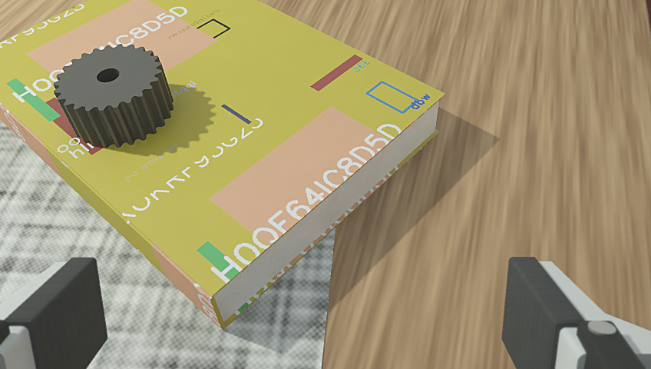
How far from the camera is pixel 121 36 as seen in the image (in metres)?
0.325

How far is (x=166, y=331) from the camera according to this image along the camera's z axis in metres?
0.230

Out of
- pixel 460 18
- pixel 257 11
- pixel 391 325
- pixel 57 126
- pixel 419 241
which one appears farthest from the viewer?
pixel 460 18

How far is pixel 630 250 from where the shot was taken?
24.7 cm

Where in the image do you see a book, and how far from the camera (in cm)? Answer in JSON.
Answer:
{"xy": [228, 140], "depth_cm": 26.4}

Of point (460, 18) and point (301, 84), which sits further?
point (460, 18)

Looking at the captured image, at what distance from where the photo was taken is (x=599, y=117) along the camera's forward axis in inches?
11.96

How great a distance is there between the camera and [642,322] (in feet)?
0.736

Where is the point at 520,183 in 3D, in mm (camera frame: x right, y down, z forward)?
(97, -1, 275)

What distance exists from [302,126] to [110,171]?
91 mm

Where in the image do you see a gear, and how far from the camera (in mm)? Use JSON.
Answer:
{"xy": [114, 95], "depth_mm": 252}

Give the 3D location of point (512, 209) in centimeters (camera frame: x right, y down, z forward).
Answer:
(8.9, 1.2, 26.5)

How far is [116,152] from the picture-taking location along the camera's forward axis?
0.261 metres

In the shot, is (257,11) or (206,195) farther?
(257,11)

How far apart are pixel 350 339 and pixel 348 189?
6.8 cm

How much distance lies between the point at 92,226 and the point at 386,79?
0.164 m

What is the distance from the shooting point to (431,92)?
0.281m

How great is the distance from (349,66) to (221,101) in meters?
0.071

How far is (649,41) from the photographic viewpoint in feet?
1.136
